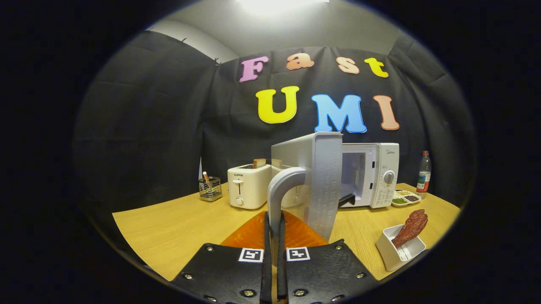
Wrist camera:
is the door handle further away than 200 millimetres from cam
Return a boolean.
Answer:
false
